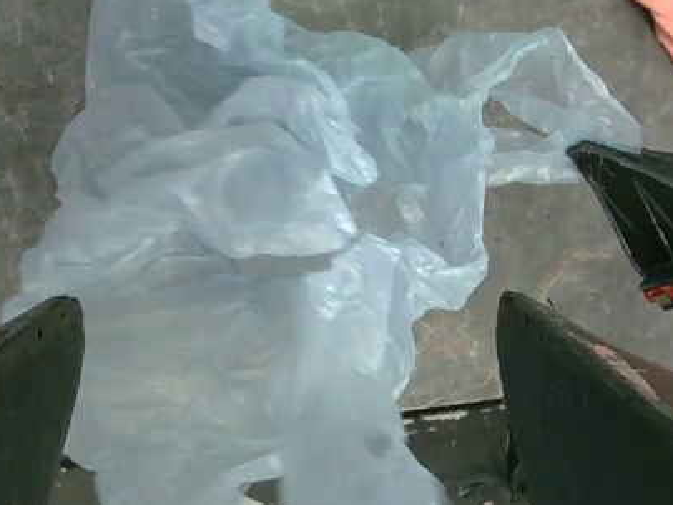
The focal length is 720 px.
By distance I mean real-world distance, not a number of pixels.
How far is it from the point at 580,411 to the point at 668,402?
19 millimetres

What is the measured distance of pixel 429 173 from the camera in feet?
1.068

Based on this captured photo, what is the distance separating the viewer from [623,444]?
0.095 m

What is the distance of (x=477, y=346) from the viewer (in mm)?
559

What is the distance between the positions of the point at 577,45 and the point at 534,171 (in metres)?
0.258

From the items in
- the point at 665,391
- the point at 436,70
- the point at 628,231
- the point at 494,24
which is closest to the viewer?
the point at 665,391

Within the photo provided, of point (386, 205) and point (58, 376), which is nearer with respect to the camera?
point (58, 376)

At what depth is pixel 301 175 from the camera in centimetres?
22.5

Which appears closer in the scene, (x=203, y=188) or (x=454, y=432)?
(x=203, y=188)

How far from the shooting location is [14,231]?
13.45 inches

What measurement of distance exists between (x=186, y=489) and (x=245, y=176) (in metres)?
0.096

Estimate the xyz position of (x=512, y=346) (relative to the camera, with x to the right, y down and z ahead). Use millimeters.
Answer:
(34, 18, 141)

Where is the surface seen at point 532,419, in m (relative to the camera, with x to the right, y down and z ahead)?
(0.035, 0.030, 0.130)

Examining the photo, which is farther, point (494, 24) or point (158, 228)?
point (494, 24)

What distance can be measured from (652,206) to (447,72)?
0.132m

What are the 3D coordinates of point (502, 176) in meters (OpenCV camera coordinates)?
(0.094, -0.043, 0.411)

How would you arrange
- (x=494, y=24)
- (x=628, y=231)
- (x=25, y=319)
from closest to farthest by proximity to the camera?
(x=25, y=319) → (x=628, y=231) → (x=494, y=24)

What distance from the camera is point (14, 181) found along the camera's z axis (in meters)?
0.340

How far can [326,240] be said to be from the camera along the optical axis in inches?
8.78

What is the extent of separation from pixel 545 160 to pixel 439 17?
0.529 feet

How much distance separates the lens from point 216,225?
0.215 m

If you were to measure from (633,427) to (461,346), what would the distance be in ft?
1.509

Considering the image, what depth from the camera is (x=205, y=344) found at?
0.218 metres
